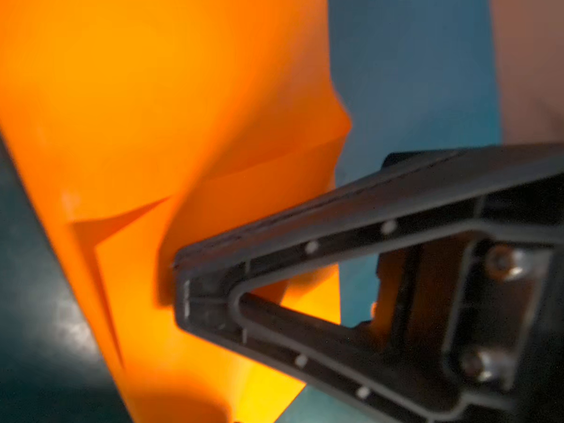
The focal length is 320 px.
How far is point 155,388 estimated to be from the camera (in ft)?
0.237

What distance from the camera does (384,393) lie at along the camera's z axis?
7.4 cm

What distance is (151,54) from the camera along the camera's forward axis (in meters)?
0.060

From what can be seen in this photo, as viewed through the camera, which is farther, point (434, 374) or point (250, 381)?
point (250, 381)

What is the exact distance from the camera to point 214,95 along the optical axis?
74mm

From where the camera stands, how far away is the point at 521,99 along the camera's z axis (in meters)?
0.097

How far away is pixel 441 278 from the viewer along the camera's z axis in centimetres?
7.5

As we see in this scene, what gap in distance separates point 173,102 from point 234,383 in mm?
79

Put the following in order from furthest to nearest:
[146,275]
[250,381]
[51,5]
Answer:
[250,381]
[146,275]
[51,5]

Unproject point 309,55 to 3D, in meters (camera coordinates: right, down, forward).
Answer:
(0.007, -0.043, 0.102)

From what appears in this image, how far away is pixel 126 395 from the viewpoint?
0.218 feet

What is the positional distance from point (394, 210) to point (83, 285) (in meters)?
0.064

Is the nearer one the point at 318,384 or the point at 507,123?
the point at 318,384

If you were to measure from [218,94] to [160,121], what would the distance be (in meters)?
0.017

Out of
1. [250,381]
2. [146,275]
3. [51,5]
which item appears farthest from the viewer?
[250,381]

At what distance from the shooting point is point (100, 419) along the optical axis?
62mm

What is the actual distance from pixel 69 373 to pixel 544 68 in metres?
0.124

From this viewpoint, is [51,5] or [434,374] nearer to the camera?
[51,5]

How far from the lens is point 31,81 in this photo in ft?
0.151

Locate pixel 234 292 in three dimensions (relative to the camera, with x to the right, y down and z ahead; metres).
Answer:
(-0.011, 0.018, 0.071)

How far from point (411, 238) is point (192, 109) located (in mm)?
53

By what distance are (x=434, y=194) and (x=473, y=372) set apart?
0.036m

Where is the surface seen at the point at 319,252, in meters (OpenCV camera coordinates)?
(0.007, 0.009, 0.071)
